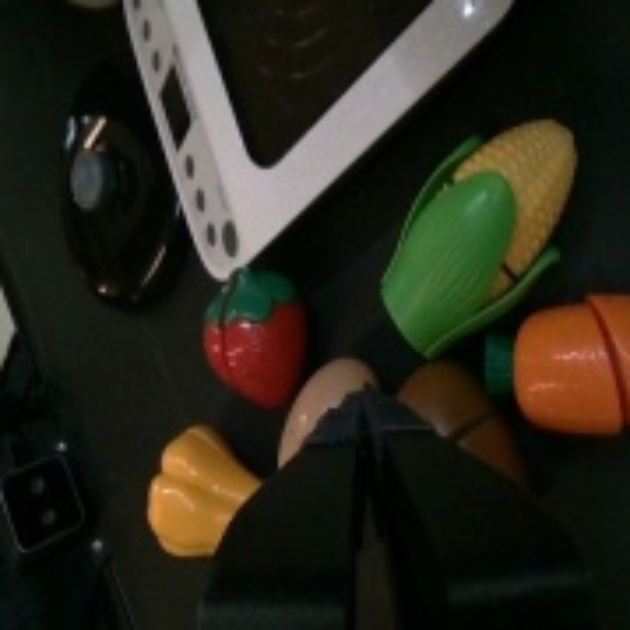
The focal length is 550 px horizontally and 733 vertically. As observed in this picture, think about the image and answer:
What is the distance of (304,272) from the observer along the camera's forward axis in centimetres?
28.6

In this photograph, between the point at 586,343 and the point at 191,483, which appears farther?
the point at 191,483

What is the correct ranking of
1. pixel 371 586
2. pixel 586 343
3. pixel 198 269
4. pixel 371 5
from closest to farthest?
pixel 586 343, pixel 371 5, pixel 371 586, pixel 198 269

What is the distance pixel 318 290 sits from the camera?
282 millimetres

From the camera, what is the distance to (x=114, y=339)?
378 millimetres

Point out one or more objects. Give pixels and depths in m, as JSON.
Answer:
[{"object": "flat white appliance", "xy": [307, 29], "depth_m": 0.244}, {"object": "counter", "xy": [607, 29], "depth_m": 0.207}]

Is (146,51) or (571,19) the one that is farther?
(146,51)

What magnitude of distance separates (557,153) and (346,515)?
15.8cm

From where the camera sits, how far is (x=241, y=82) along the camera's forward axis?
26.6 centimetres

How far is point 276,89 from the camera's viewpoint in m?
0.254

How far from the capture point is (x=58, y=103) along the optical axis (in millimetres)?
409

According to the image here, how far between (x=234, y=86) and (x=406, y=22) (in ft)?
0.294

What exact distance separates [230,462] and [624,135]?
20.4cm

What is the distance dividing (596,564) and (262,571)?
7.34 inches

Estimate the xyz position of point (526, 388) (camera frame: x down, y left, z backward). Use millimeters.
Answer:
(20, -77, -198)

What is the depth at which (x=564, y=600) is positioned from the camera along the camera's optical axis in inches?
2.70

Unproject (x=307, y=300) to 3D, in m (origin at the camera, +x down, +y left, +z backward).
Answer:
(-0.005, 0.003, -0.286)

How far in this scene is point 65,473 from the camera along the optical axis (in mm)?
391
